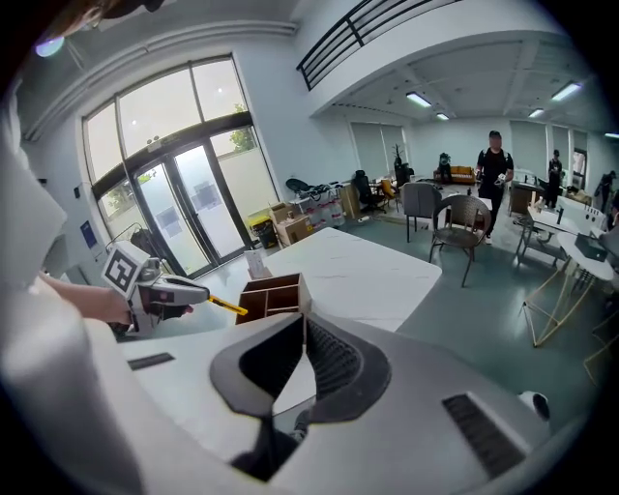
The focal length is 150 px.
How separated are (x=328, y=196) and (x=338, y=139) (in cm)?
166.6

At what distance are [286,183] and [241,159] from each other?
108.1cm

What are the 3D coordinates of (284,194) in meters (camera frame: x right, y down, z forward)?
(-0.481, -0.998, 2.877)

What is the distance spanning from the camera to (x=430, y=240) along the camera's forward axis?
1.750m

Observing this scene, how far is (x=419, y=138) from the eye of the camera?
134.96 inches

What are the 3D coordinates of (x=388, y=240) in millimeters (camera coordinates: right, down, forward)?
(1223, -54, 2083)

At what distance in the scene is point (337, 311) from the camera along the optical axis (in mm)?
405

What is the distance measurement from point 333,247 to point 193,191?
9.802ft

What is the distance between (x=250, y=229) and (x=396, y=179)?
4895 mm

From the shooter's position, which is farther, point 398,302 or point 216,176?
point 216,176

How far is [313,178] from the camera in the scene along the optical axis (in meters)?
3.097

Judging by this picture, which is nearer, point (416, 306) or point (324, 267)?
point (416, 306)

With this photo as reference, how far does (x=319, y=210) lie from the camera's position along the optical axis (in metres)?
2.724

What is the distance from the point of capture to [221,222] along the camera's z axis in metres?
2.702

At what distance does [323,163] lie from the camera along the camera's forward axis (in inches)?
122.94

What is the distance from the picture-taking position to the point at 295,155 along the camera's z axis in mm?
2766

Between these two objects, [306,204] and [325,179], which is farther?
[325,179]

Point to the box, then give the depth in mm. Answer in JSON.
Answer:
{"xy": [270, 295], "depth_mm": 398}
